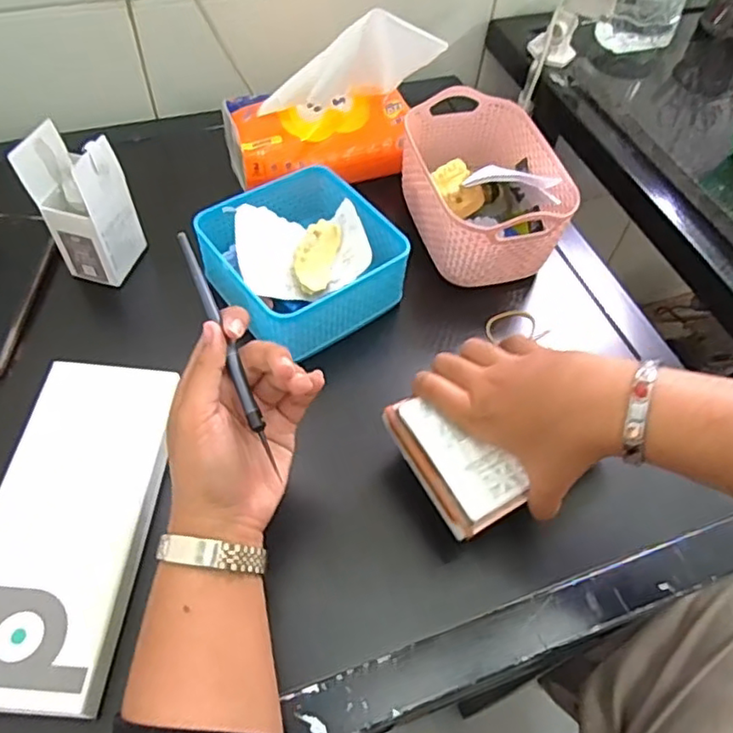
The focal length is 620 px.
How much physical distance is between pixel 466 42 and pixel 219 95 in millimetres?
297

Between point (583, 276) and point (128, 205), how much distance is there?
40.1 cm

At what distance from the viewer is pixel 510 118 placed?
0.570 meters

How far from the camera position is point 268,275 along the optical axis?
48.2 cm

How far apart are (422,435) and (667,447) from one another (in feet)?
0.468

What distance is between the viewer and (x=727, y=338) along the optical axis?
1.691 feet

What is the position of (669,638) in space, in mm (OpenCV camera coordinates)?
(279, 250, 569)

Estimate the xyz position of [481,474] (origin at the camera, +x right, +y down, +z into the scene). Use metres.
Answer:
(0.072, 0.068, 0.386)

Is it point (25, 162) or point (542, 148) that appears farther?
point (542, 148)

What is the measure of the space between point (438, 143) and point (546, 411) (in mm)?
337

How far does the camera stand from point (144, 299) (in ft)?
1.793

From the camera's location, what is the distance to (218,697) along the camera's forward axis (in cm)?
30.4

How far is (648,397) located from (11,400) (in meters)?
0.436

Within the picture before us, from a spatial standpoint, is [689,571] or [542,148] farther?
[542,148]

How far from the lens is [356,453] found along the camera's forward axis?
1.723ft

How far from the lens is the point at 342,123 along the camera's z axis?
0.565m

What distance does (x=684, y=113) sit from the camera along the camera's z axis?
2.563ft

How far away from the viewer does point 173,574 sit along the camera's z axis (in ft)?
1.069

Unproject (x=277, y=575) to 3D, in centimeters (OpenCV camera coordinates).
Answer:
(-6.4, 15.0, 44.8)

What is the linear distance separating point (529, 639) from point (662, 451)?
153 millimetres

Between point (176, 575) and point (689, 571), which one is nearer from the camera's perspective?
point (176, 575)

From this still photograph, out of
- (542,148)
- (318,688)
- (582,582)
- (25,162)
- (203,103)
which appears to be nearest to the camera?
(318,688)

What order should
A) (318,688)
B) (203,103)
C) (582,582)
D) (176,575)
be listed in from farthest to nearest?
(203,103)
(582,582)
(318,688)
(176,575)
